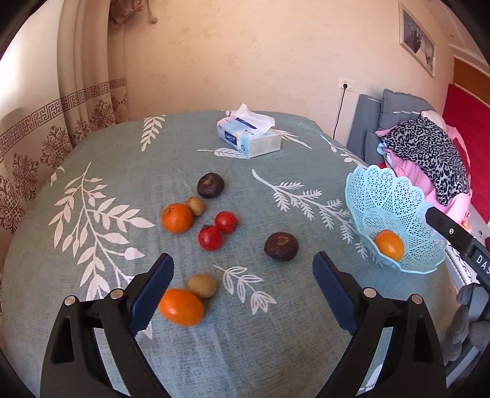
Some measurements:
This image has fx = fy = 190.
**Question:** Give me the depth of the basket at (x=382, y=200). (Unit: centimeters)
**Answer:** It's roughly 28.8 cm from the lens.

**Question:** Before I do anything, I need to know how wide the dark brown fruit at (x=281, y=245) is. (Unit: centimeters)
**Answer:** Approximately 3.9 cm.

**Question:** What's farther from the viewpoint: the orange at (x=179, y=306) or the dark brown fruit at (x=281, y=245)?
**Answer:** The dark brown fruit is more distant.

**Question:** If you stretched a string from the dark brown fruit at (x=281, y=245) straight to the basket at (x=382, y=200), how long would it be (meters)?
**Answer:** Roughly 0.242 m in a straight line.

